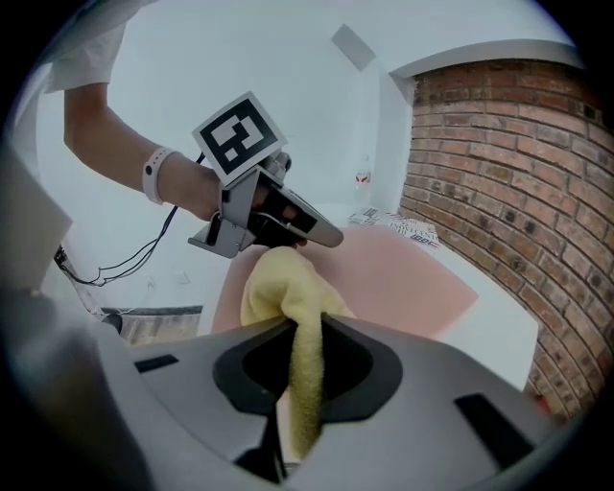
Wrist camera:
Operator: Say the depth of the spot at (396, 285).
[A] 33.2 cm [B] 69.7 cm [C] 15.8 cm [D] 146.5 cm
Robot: C
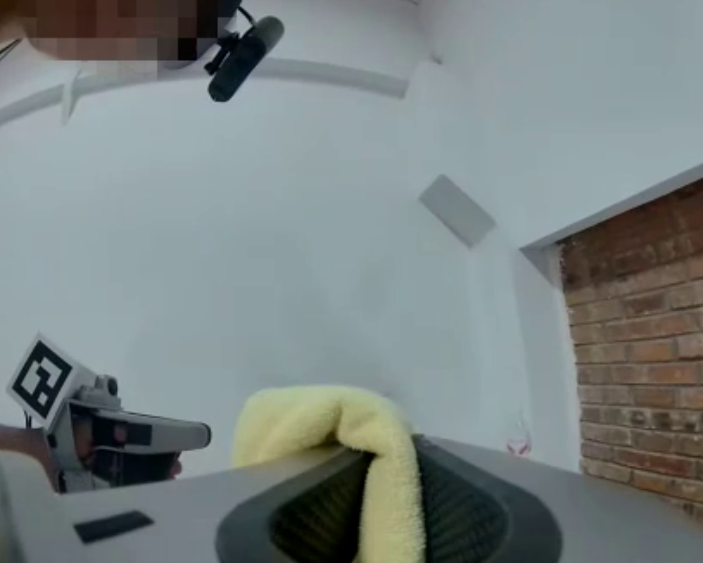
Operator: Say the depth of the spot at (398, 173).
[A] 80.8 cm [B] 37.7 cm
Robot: A
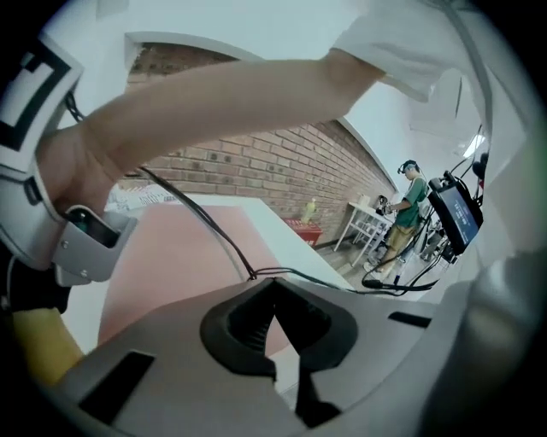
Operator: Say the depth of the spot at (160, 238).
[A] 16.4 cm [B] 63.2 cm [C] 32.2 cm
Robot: A
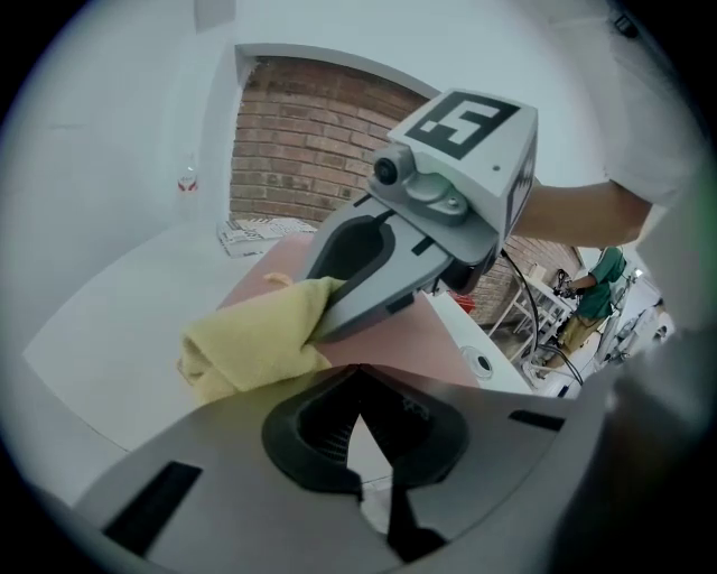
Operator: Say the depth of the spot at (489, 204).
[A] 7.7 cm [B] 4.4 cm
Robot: A
